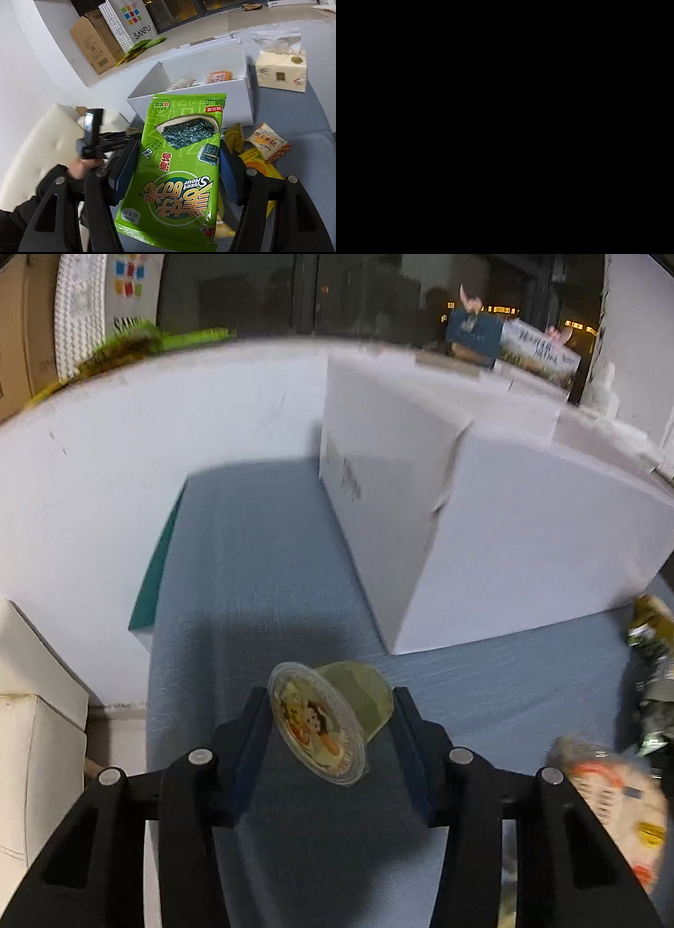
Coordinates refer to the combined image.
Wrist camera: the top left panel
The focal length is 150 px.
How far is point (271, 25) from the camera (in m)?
0.327
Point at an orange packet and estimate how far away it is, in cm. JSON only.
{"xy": [218, 77], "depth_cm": 36.3}
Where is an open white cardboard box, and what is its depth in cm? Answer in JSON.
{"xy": [241, 101], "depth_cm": 24.5}
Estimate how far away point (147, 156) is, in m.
0.102
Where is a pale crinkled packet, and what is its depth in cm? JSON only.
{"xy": [181, 83], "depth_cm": 43.3}
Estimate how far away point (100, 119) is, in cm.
30.7
